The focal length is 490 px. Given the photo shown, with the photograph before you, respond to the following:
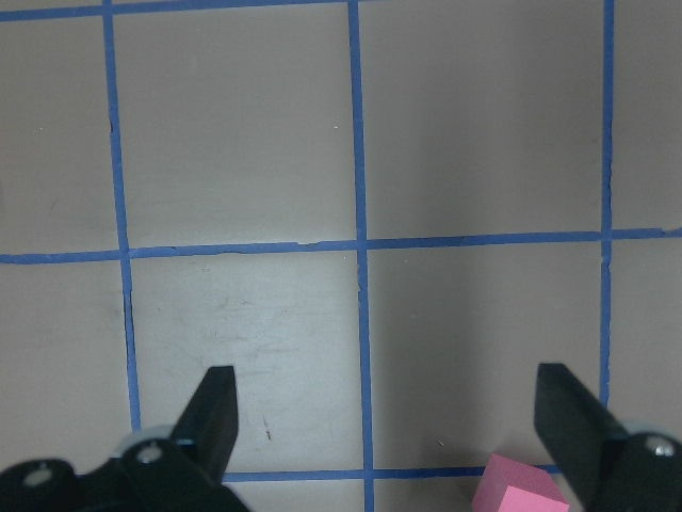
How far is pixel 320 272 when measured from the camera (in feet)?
1.62

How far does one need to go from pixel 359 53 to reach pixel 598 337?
1.189 ft

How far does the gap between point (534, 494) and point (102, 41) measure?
59.5cm

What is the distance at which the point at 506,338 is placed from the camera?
49.0cm

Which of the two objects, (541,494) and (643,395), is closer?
(541,494)

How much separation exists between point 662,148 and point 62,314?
61.5 centimetres

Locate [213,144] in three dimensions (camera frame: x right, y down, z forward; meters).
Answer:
(-0.129, -0.112, 0.488)

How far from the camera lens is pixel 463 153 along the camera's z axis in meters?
0.48

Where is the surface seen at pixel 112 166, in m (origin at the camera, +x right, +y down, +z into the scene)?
(-0.230, -0.091, 0.492)

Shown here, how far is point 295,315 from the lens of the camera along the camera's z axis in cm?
49.6

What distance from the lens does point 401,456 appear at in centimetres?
50.2

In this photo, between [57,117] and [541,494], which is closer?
[541,494]

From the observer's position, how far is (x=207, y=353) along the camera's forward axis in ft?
1.64

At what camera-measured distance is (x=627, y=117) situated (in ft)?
1.56

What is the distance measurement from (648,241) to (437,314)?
216 mm

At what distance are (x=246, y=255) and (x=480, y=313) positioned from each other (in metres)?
0.24

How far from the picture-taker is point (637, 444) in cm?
10.1

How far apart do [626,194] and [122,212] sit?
19.51 inches

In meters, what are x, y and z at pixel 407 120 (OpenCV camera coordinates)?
(0.062, -0.134, 0.482)

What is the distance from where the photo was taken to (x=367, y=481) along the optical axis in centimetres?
50.5
